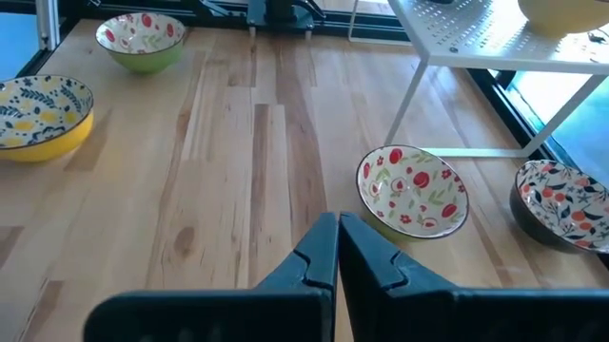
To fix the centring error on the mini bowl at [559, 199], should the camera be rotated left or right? right
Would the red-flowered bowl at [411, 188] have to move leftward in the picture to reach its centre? yes
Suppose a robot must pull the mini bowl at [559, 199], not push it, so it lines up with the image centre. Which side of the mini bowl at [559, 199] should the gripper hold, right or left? left
